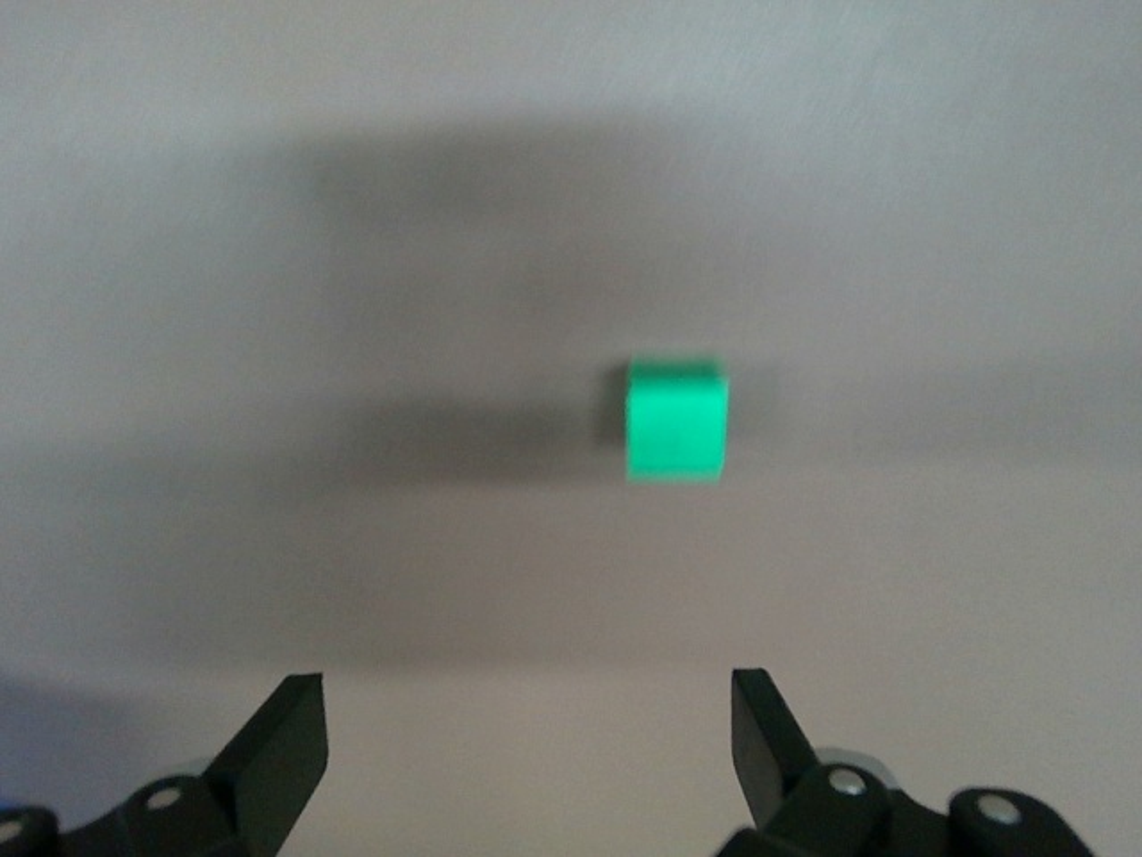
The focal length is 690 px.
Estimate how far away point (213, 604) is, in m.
0.342
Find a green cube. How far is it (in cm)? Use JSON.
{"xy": [675, 397], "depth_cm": 24.8}
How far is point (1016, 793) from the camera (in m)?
0.097
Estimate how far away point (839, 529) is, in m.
0.297
